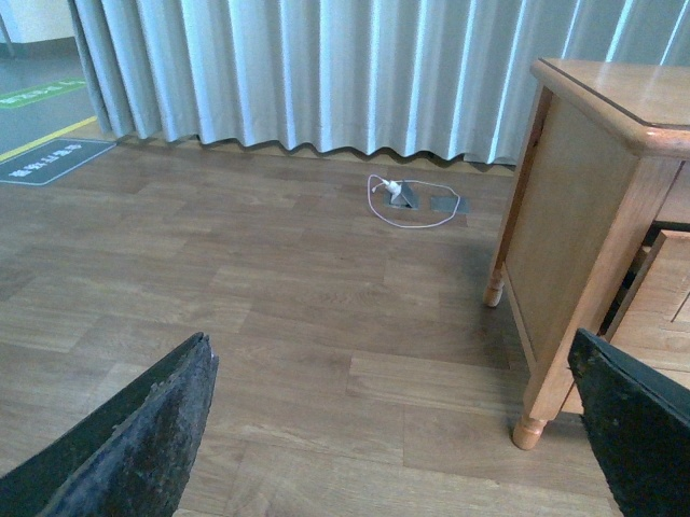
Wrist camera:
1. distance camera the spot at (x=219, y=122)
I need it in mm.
1840mm.
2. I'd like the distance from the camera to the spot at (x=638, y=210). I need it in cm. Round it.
43cm.
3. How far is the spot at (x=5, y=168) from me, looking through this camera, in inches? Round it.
65in.
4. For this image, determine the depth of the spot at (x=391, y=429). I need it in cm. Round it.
72cm.
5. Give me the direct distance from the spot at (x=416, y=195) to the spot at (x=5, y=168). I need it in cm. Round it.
159cm.
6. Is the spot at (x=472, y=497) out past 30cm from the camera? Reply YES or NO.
YES.
